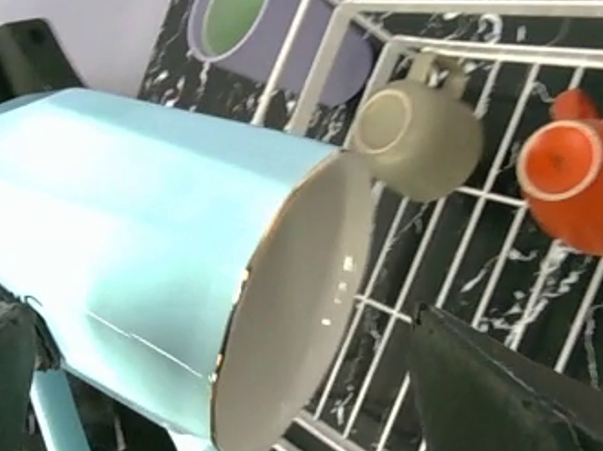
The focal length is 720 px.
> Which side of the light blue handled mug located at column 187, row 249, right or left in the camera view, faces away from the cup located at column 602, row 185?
left
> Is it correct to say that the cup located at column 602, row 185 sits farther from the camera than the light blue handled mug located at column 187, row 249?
yes
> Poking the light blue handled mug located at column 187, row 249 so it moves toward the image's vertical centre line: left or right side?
left
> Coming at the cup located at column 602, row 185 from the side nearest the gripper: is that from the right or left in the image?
left
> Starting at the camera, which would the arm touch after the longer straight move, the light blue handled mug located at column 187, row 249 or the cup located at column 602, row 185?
the cup
